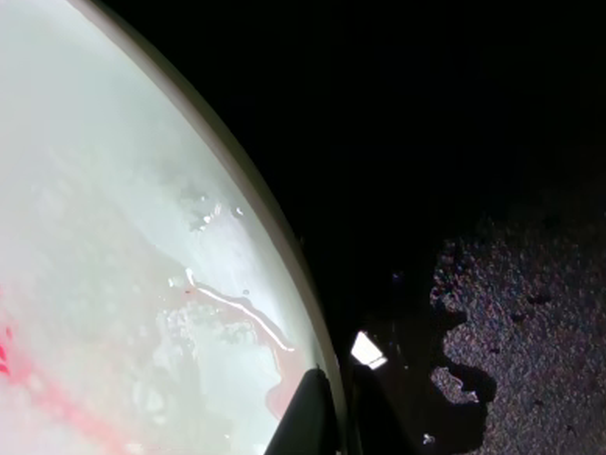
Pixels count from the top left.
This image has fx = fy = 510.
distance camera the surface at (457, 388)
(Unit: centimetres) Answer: 12.3 centimetres, roughly.
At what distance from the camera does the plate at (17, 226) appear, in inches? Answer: About 4.6 inches from the camera.
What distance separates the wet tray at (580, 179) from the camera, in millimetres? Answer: It's about 94 millimetres away.
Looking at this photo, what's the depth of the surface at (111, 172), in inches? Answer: Roughly 4.2 inches.
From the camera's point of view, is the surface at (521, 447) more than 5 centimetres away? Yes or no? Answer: yes
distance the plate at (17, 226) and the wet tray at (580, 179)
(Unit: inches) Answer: About 4.8 inches apart.
